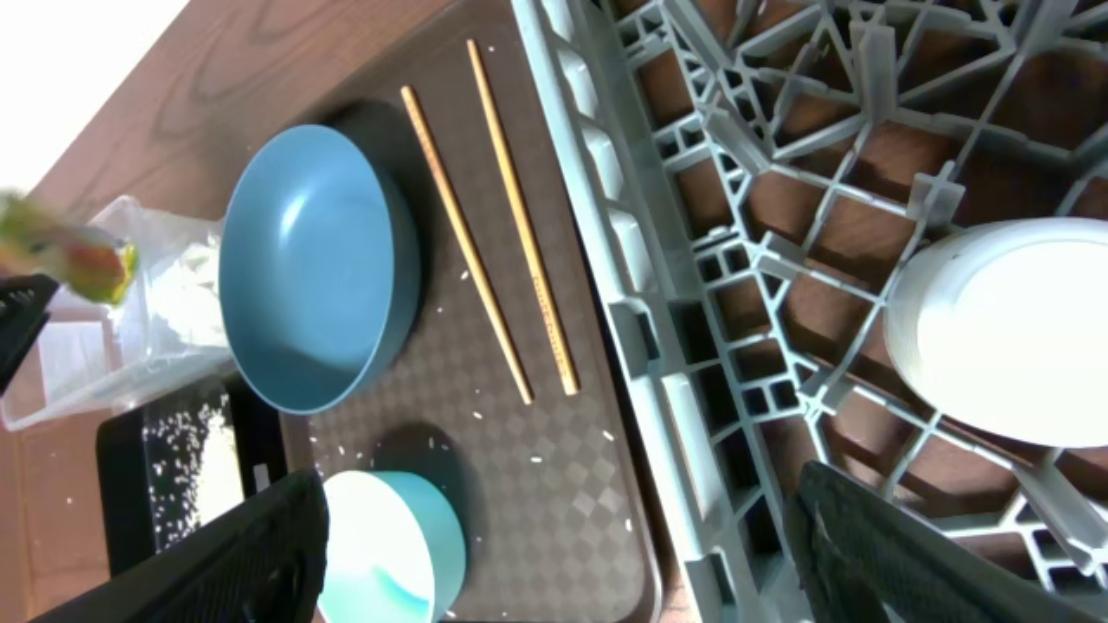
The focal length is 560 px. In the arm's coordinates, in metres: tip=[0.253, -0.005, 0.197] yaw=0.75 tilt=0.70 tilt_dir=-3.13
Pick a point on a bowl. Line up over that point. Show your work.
Bowl: pixel (321, 248)
Where the gripper would land: (770, 393)
Offset right in the picture ≈ -0.339 m
Offset up in the picture ≈ 0.089 m
Picture right, in the arm's axes = (cos(yaw), sin(yaw)) = (cos(0.75), sin(0.75)) = (0.732, 0.682)
Picture up, in the arm's axes = (-sin(yaw), cos(yaw)) = (-0.682, 0.732)
Move = offset right × picture right + offset up × picture up = -0.339 × (0.732, 0.682) + 0.089 × (-0.682, 0.732) = (-0.309, -0.166) m
Goal = tip + move = (0.253, -0.005) + (-0.309, -0.166) = (-0.056, -0.171) m
Length of the move = √((-0.309)² + (-0.166)²) = 0.351 m
Lined up before the move (within 0.02 m)? 0.351 ≥ 0.02, so no
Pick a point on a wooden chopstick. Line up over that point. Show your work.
Wooden chopstick: pixel (459, 225)
Where the gripper would land: (770, 393)
Offset right in the picture ≈ -0.194 m
Offset up in the picture ≈ 0.095 m
Picture right, in the arm's axes = (cos(yaw), sin(yaw)) = (cos(0.75), sin(0.75)) = (0.732, 0.682)
Picture up, in the arm's axes = (-sin(yaw), cos(yaw)) = (-0.682, 0.732)
Move = offset right × picture right + offset up × picture up = -0.194 × (0.732, 0.682) + 0.095 × (-0.682, 0.732) = (-0.207, -0.063) m
Goal = tip + move = (0.253, -0.005) + (-0.207, -0.063) = (0.046, -0.068) m
Length of the move = √((-0.207)² + (-0.063)²) = 0.216 m
Lined up before the move (within 0.02 m)? 0.216 ≥ 0.02, so no
